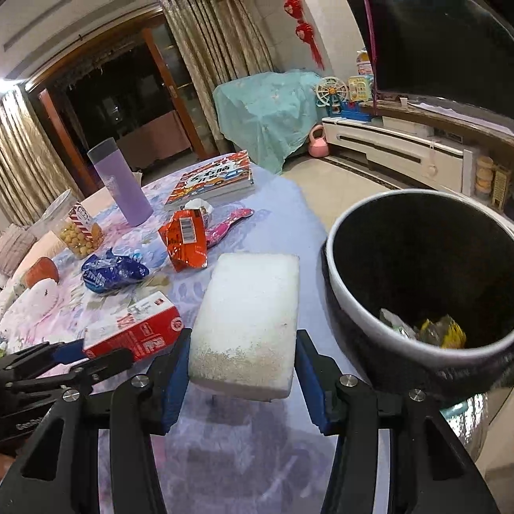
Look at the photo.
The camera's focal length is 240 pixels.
Operator: The trash bin located at <420, 254> is fixed in place; which horizontal direction should the white foam block located at <244, 329> be shifted to reach it?
A) left
B) right
Robot: B
Operator: Is the white foam block located at <244, 329> too wide to go between the gripper's fingers at their full opening of 110 millimetres?
A) Yes
B) No
Robot: B
Operator: Look at the trash bin located at <420, 254>. Is the white foam block located at <244, 329> farther from the camera than that, or closer?
A) farther
B) closer
Robot: B
